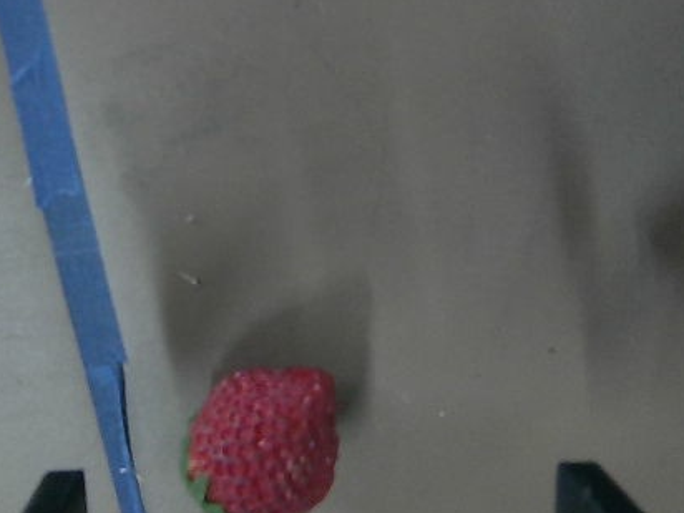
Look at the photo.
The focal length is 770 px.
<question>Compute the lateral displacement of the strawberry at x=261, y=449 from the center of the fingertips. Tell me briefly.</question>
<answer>The side-to-side move that centers the gripper on the strawberry at x=261, y=449 is 1.2 cm left.</answer>
